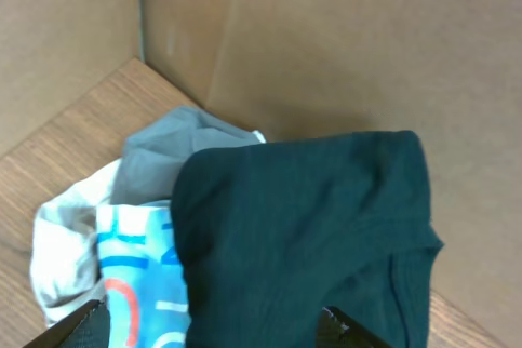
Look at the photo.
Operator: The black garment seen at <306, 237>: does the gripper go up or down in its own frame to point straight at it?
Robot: down
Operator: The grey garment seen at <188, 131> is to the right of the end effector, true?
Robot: Nope.
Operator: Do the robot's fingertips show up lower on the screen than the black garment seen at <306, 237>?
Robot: Yep.
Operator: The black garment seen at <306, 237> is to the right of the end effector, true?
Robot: Yep.
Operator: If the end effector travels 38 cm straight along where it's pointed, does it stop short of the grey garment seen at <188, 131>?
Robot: Nope.
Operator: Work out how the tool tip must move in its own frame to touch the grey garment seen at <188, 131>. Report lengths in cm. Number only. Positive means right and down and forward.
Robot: [-2.8, 2.4, 27.1]
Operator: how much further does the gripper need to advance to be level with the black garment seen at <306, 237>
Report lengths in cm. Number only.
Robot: 11.2
